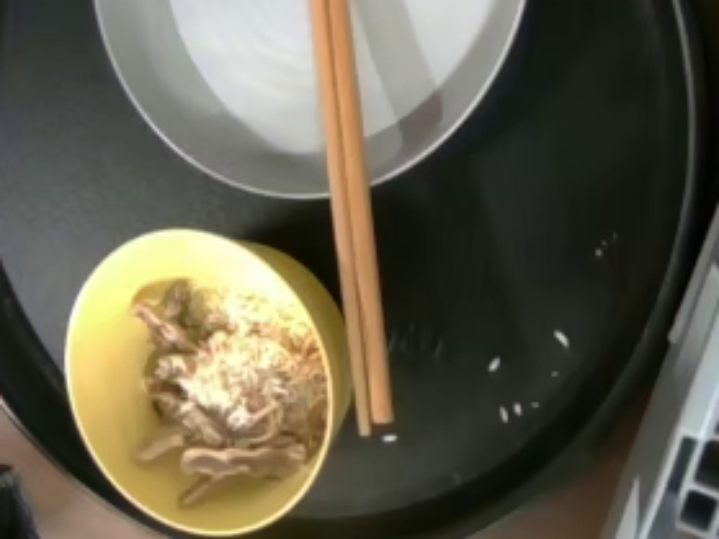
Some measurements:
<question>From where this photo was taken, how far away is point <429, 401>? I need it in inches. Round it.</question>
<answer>13 inches</answer>
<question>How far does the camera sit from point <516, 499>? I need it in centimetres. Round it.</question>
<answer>31 centimetres</answer>
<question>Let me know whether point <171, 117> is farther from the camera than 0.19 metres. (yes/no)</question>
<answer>yes</answer>
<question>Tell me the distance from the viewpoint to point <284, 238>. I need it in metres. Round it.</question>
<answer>0.36 metres</answer>
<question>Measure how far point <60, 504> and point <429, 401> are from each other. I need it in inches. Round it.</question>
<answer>8 inches</answer>
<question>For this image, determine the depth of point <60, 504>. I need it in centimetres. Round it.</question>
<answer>44 centimetres</answer>
